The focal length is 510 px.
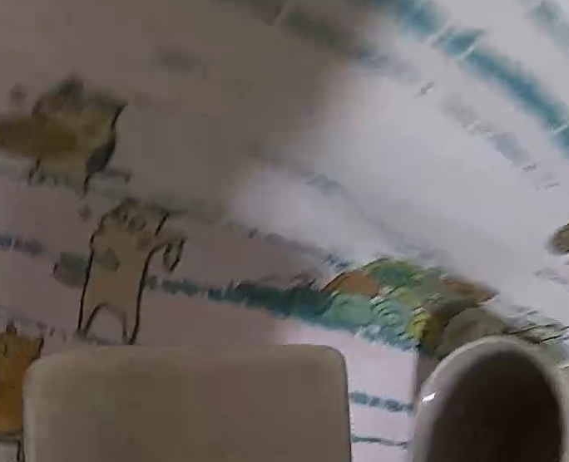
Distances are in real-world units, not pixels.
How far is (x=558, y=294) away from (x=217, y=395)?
0.509 ft

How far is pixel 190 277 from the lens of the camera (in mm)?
179

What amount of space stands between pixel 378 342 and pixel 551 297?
0.078 m

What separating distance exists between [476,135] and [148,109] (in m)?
0.074

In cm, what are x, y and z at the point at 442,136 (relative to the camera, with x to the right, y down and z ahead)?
(3.6, -2.3, 11.1)

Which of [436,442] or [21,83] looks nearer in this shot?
[21,83]

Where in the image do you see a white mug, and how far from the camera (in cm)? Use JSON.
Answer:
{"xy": [523, 444], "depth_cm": 18.8}

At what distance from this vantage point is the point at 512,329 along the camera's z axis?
21.3 centimetres

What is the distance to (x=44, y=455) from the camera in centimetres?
7.9

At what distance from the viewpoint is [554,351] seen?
0.241 m

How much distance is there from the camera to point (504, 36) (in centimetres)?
8.5

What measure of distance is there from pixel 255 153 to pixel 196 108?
2.1 cm

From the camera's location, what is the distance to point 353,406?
0.197m

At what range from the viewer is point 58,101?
111 mm

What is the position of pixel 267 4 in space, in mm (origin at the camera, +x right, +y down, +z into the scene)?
(-1, -39, 82)

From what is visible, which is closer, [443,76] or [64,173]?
[443,76]

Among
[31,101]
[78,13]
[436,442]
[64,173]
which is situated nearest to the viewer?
[78,13]

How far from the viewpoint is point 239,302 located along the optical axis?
187 mm
